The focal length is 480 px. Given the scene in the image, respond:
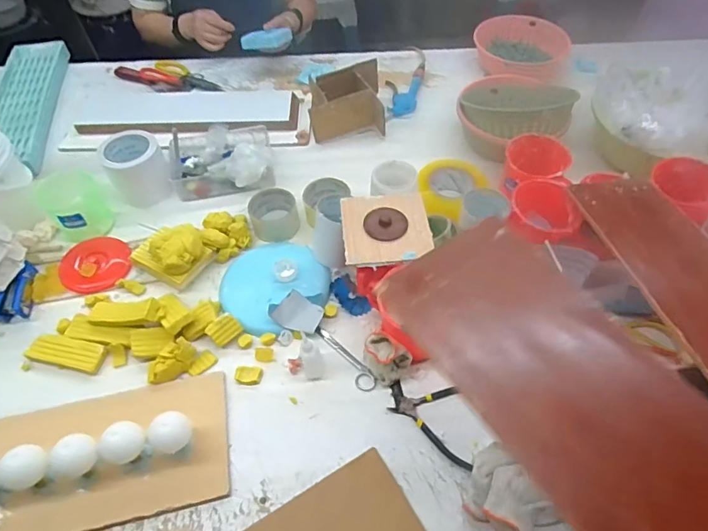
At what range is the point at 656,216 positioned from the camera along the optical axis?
705mm

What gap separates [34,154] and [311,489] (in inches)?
36.13

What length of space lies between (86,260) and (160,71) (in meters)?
0.590

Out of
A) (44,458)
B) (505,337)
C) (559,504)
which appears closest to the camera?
(559,504)

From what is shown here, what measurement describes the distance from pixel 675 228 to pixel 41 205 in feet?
3.463

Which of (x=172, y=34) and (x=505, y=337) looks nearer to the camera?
(x=505, y=337)

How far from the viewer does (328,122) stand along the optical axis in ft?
3.388

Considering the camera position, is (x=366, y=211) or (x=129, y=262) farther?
(x=129, y=262)

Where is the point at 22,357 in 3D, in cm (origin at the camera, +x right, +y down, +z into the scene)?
(-50.8, 14.1, 77.4)

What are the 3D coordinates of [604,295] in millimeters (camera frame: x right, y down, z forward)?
(414, 49, 765)

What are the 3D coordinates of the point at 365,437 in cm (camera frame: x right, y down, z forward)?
(1.7, 24.1, 67.2)

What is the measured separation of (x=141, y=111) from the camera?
3.699 feet

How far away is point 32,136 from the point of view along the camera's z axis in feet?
3.568

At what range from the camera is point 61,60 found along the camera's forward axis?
1262mm

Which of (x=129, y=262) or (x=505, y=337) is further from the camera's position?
(x=129, y=262)

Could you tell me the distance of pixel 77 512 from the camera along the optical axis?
2.105 feet

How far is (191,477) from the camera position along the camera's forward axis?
0.653m

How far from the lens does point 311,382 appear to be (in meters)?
0.730

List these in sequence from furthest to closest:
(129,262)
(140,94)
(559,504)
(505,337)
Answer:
(140,94) → (129,262) → (505,337) → (559,504)

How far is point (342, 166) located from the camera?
1033 millimetres

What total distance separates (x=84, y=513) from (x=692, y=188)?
1.083 m

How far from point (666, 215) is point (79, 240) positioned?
99.7cm

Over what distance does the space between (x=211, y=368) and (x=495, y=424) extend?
20.21 inches
